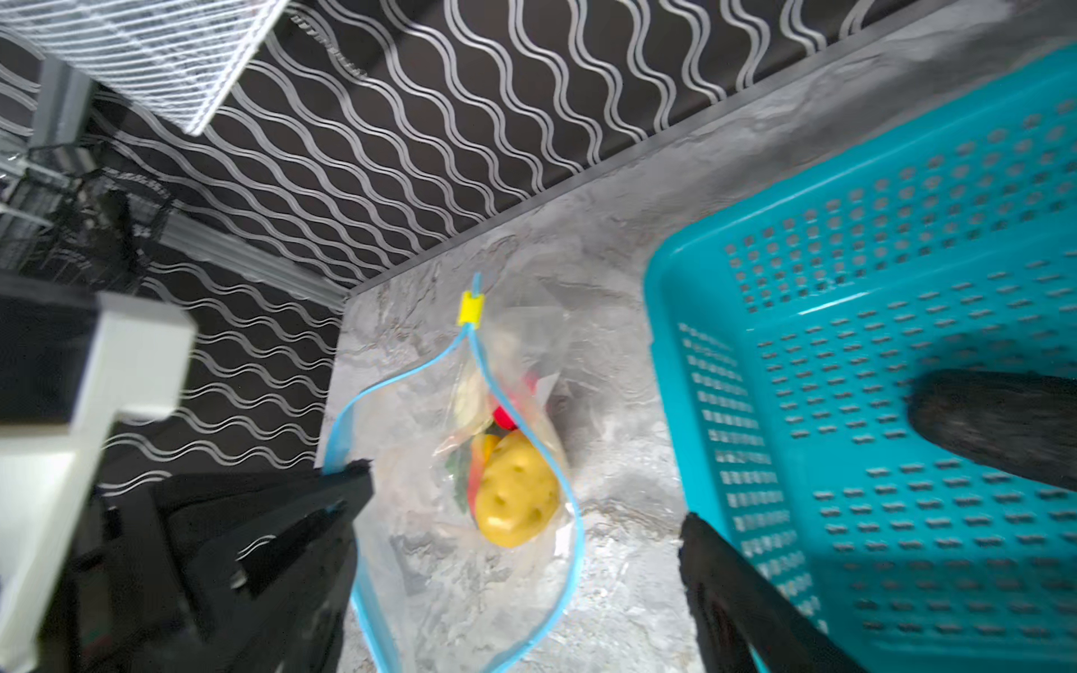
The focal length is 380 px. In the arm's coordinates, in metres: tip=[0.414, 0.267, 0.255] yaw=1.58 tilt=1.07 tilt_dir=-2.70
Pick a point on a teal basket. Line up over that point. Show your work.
Teal basket: pixel (875, 554)
Spot straight below the gripper: (720, 526)
Offset right in the image ~ 0.080 m
Offset up in the image ~ -0.014 m
Image right, in the arm's axes = (cos(yaw), sin(yaw)) = (cos(1.58), sin(1.58)) = (-0.009, 1.000)
Image up, in the arm's axes = (-sin(yaw), cos(yaw)) = (-1.000, -0.009)
Move = offset right * image right + offset up * image up = 0.080 * (-0.009, 1.000) + (-0.014) * (-1.000, -0.009) = (0.013, 0.080) m
Goal = tip + move = (0.414, 0.267) + (0.013, 0.080) = (0.427, 0.347) m
Distance to move = sqrt(0.013**2 + 0.080**2) = 0.081 m
Lined up before moving (within 0.02 m)? 0.081 >= 0.02, so no
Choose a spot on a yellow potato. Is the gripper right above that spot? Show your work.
Yellow potato: pixel (515, 495)
Spot straight below the gripper: (720, 526)
Offset right in the image ~ -0.133 m
Offset up in the image ~ 0.021 m
Image right, in the arm's axes = (cos(yaw), sin(yaw)) = (cos(1.58), sin(1.58)) = (-0.009, 1.000)
Image up, in the arm's axes = (-sin(yaw), cos(yaw)) = (-1.000, -0.009)
Move = offset right * image right + offset up * image up = -0.133 * (-0.009, 1.000) + 0.021 * (-1.000, -0.009) = (-0.020, -0.133) m
Goal = tip + move = (0.414, 0.267) + (-0.020, -0.133) = (0.394, 0.134) m
Distance to move = sqrt((-0.020)**2 + (-0.133)**2) = 0.134 m
Lined up (within 0.02 m)? 0.134 >= 0.02, so no
